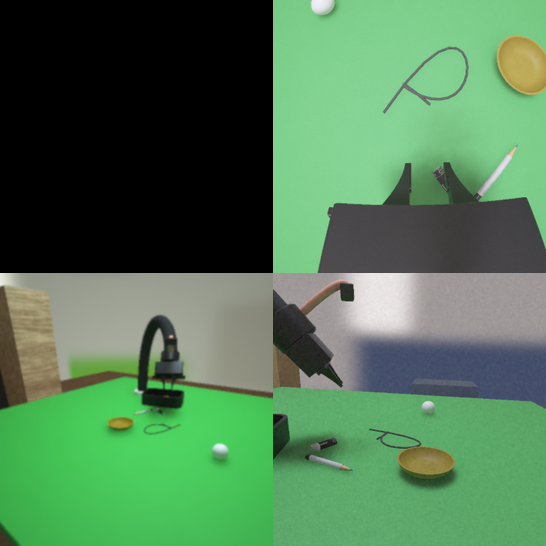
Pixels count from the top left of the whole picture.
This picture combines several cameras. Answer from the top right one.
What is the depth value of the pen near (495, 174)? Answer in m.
It's 0.248 m away.
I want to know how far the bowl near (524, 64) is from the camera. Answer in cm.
About 25.5 cm.
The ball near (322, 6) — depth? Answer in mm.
Depth: 251 mm.
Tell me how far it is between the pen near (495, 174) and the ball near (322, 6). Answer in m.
That's roughly 0.355 m.
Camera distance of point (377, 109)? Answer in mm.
Point (377, 109) sits about 270 mm away.
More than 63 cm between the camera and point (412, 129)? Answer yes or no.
no
